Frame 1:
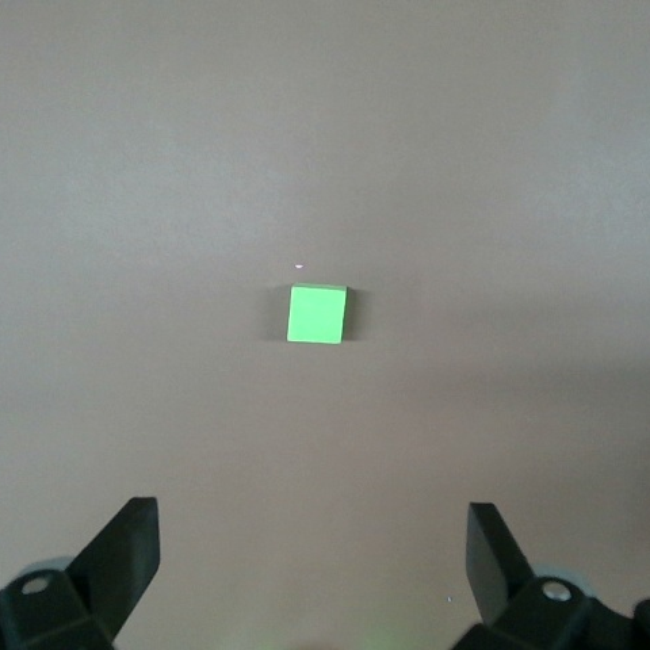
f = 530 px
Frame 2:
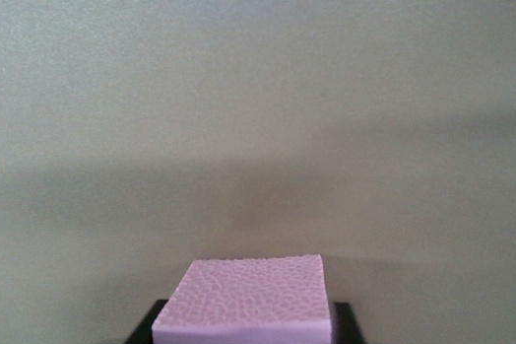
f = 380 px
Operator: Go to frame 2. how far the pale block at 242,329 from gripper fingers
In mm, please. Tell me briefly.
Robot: Distance from the claw tips to the pale block at 242,329 is estimated at 54 mm.
